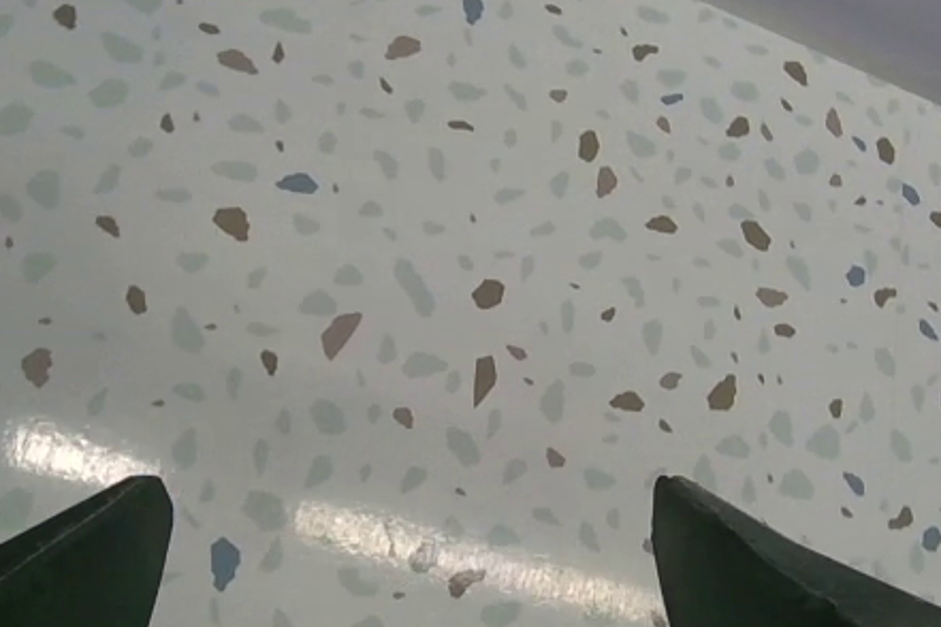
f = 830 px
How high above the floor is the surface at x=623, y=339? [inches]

0.0

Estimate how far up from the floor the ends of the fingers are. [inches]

9.2

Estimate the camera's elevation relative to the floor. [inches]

14.9

